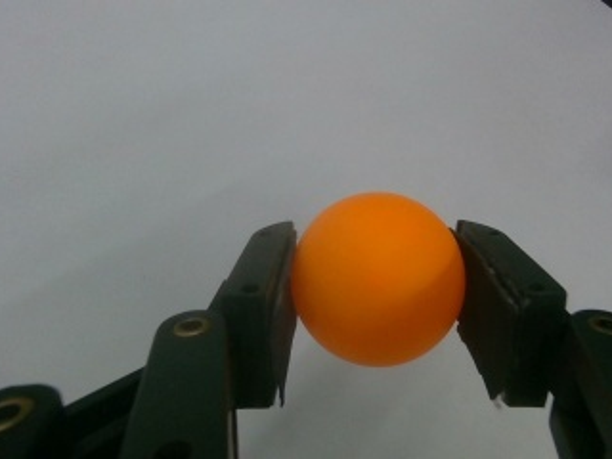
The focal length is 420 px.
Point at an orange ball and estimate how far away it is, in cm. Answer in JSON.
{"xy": [377, 264], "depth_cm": 7.1}
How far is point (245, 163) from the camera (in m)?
0.203
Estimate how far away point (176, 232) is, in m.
0.177
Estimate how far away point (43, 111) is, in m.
0.187
